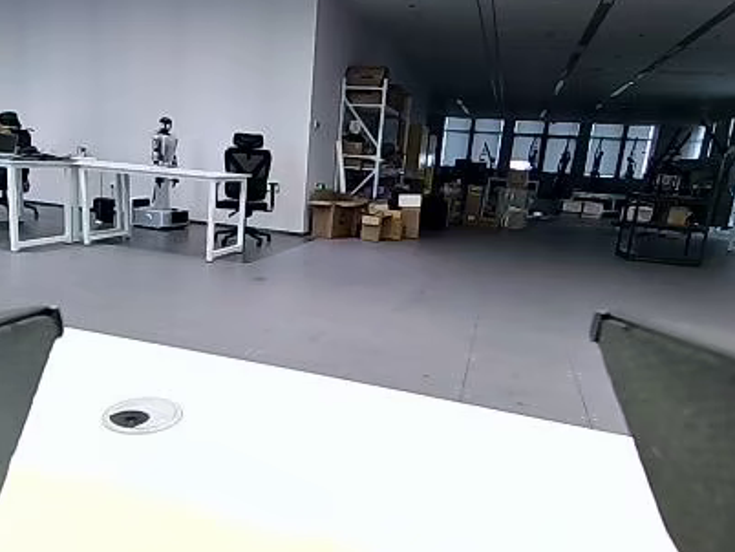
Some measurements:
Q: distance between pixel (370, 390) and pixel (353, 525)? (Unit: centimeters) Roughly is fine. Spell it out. eighteen centimetres
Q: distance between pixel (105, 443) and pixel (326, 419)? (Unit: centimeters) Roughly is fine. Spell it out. sixteen centimetres
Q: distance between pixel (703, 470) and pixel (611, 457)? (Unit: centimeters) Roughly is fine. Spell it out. thirty-eight centimetres
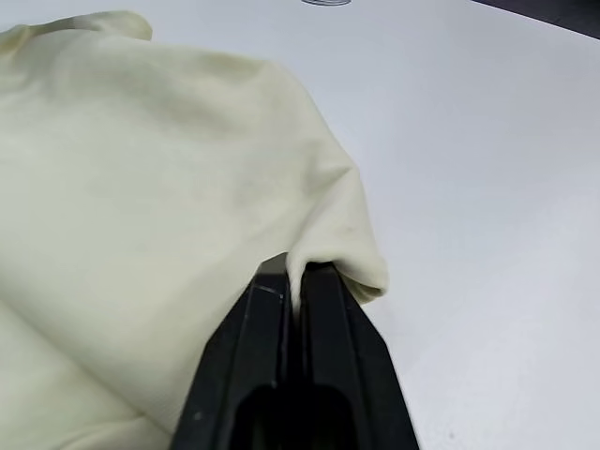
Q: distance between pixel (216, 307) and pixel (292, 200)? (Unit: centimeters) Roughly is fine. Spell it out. five centimetres
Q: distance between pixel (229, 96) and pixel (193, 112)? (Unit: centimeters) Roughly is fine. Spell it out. two centimetres
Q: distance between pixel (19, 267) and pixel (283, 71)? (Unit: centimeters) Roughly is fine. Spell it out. sixteen centimetres
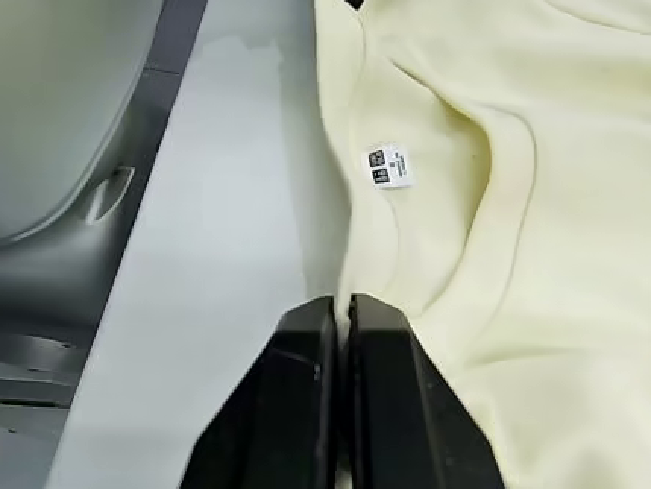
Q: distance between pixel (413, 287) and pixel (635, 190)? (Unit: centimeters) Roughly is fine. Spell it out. nine centimetres
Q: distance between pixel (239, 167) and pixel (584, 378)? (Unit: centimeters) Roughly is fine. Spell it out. twelve centimetres
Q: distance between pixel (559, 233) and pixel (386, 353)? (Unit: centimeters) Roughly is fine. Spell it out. ten centimetres
